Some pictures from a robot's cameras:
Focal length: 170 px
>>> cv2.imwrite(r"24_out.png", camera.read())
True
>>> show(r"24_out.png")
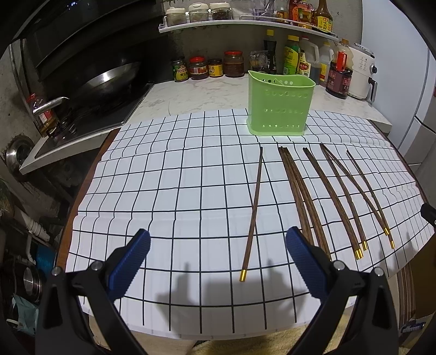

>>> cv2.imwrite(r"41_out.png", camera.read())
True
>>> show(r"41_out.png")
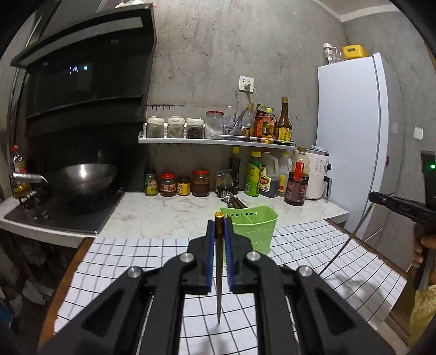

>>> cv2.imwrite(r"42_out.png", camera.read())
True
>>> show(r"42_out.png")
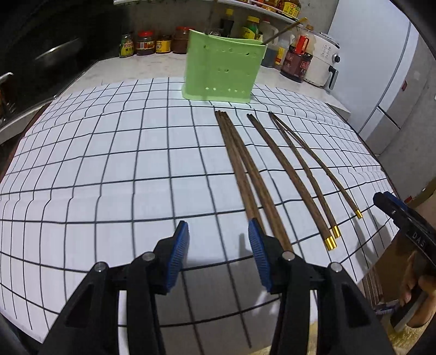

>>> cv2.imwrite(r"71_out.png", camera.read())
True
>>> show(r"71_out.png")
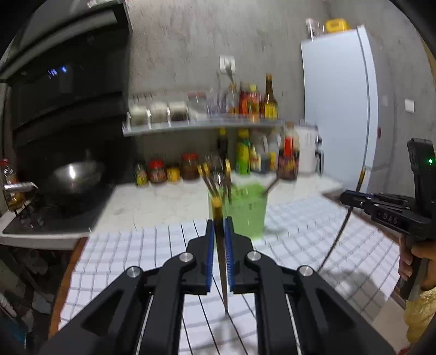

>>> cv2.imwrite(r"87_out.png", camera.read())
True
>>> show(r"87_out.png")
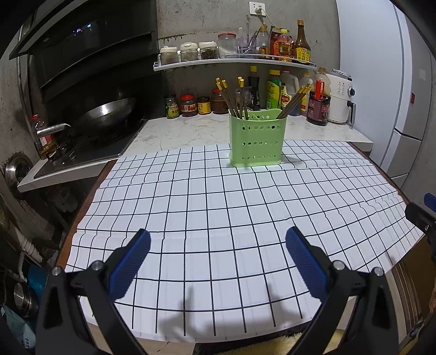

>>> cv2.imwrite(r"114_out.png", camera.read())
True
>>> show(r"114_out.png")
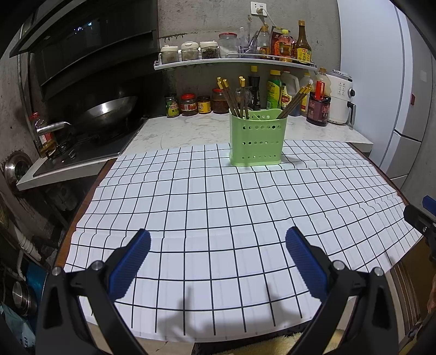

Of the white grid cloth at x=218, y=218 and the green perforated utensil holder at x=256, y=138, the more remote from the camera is the green perforated utensil holder.
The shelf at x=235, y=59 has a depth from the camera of 59 cm.
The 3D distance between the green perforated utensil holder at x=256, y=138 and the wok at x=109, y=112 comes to 62 cm.
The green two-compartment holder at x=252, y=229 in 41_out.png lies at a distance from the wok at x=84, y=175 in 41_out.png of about 82 cm.
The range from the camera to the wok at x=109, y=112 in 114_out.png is 56 cm.
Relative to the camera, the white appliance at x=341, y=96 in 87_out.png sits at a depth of 61 cm.
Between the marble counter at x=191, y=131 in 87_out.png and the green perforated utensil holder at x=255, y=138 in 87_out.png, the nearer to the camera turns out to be the green perforated utensil holder.
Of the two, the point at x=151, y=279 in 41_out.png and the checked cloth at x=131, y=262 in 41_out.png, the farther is the checked cloth at x=131, y=262 in 41_out.png.
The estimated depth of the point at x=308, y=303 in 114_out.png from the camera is 17 cm.
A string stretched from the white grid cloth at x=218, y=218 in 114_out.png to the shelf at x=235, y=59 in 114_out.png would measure 67 cm.
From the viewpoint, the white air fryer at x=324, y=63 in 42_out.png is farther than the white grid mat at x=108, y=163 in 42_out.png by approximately 36 cm.
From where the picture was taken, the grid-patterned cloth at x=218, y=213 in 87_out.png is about 32 cm away.
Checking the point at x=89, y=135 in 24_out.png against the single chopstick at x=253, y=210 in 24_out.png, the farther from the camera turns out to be the point at x=89, y=135 in 24_out.png.
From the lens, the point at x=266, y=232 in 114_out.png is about 28 cm away.
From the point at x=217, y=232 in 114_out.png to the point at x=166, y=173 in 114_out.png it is 22 cm.
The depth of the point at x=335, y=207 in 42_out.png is 20 cm.
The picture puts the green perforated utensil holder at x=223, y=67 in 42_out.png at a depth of 24 cm.
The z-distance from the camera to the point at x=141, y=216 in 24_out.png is 25 cm.
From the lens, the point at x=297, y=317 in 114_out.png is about 16 cm away.
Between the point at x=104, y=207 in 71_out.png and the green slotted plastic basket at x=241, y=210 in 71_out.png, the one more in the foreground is the green slotted plastic basket at x=241, y=210 in 71_out.png.
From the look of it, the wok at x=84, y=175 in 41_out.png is 65 cm from the camera.
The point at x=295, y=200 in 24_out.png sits 25 cm from the camera.
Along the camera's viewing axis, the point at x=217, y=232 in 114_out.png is 28 cm out.
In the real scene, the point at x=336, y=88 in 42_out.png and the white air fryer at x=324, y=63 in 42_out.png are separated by 18 cm, point to point.
